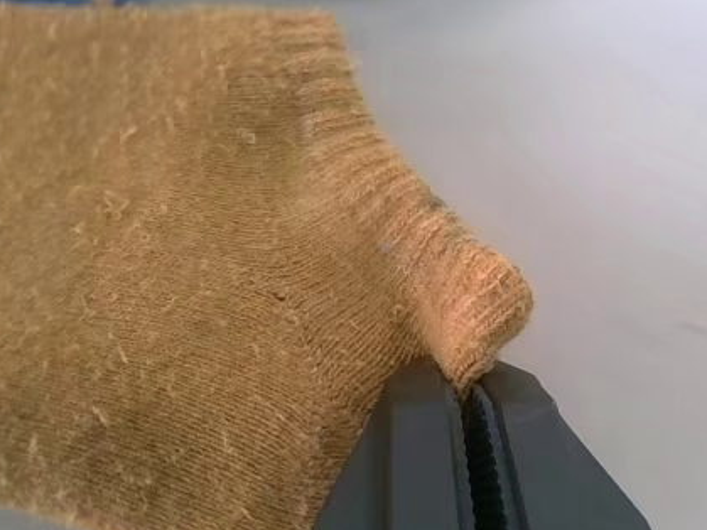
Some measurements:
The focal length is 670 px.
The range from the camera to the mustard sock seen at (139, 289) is 9.5 centimetres.
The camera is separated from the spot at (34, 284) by 9.2 centimetres.
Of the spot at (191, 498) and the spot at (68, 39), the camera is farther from the spot at (68, 39).
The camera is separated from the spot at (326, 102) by 10.9 centimetres.
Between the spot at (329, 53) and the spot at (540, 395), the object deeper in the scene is the spot at (329, 53).
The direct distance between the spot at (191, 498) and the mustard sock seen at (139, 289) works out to 3.0 centimetres.
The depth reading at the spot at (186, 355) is 9.1 centimetres.
